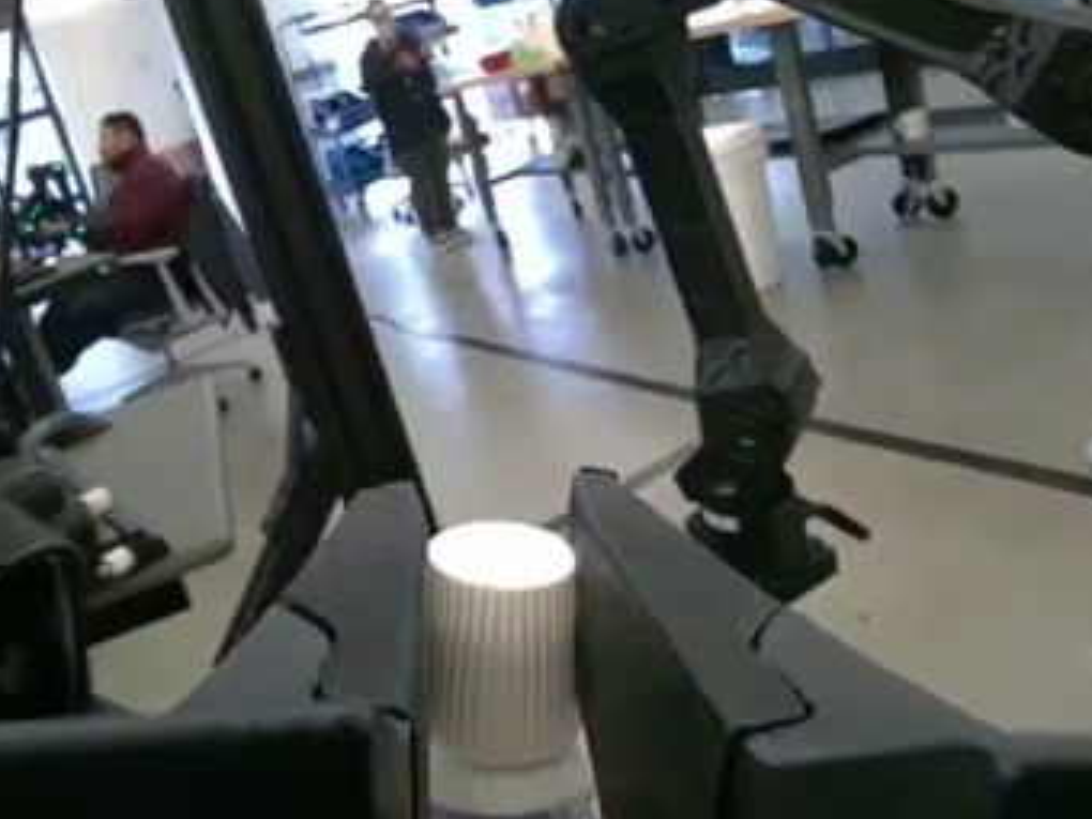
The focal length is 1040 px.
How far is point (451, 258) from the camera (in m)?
5.27
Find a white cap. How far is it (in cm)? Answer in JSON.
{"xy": [499, 582], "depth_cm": 9.1}
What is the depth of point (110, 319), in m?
4.03
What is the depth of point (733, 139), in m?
3.54
